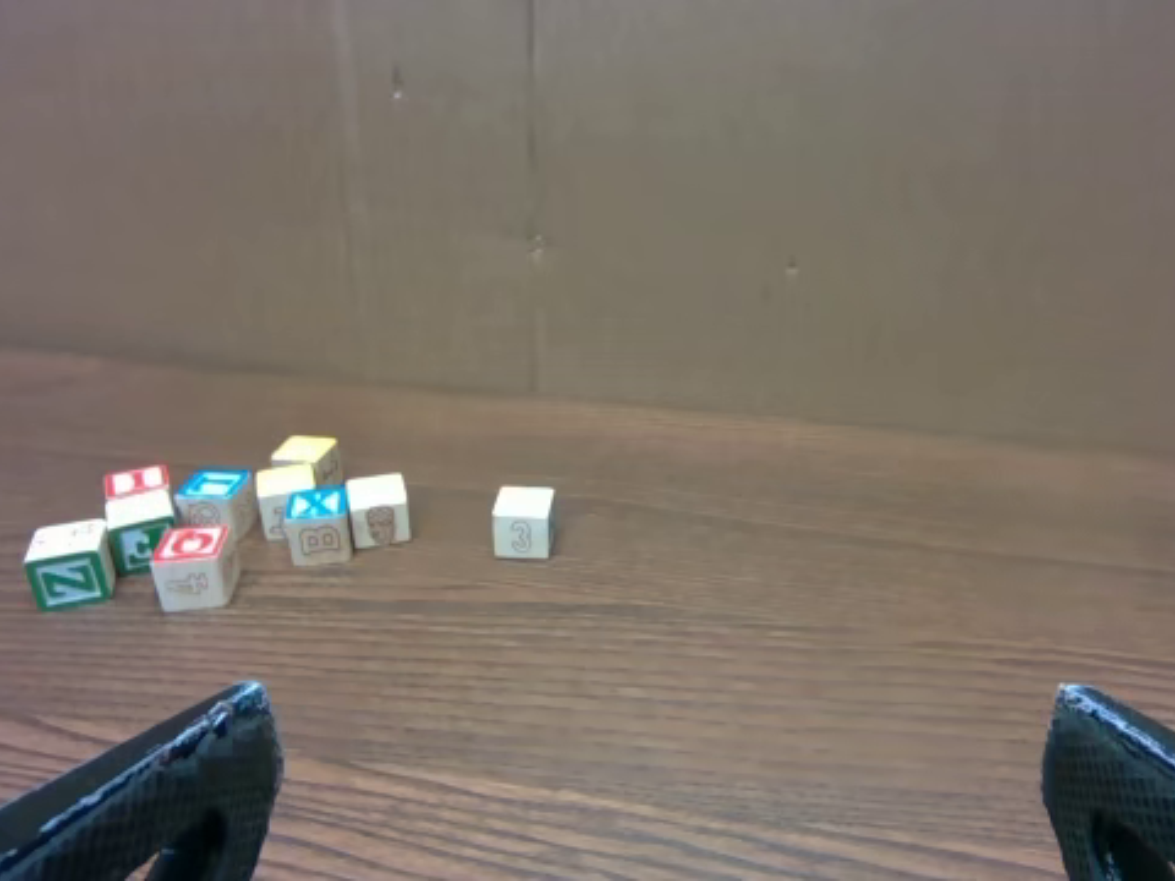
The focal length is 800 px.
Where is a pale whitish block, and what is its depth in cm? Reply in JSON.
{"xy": [525, 502], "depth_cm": 43.7}
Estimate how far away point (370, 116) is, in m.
0.579
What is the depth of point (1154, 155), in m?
0.519
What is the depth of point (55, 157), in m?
0.632
